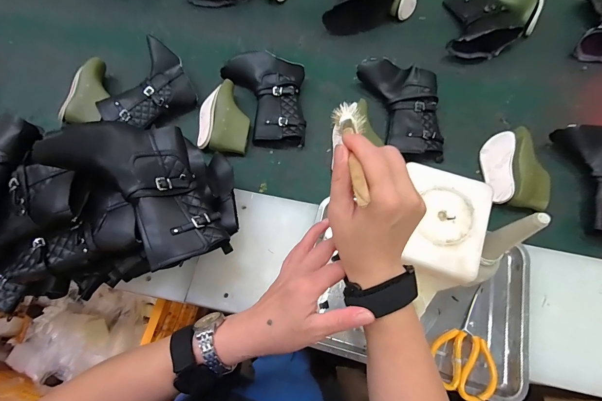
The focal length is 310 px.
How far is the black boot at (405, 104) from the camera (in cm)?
72.4
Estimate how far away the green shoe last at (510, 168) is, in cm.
66.0
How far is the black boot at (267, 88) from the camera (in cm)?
74.0
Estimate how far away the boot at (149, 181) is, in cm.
47.8
